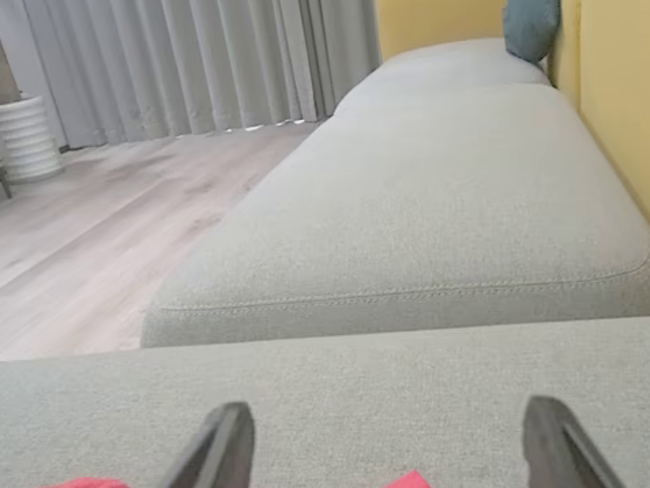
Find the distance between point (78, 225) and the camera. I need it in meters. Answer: Depth: 2.552 meters.
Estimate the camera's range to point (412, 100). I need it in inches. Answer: 61.1 inches.
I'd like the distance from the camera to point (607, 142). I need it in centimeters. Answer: 107.4 centimeters.
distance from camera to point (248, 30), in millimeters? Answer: Maybe 3882 millimeters.
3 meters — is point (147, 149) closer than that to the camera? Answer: No.
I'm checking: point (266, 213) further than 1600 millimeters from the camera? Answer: No.
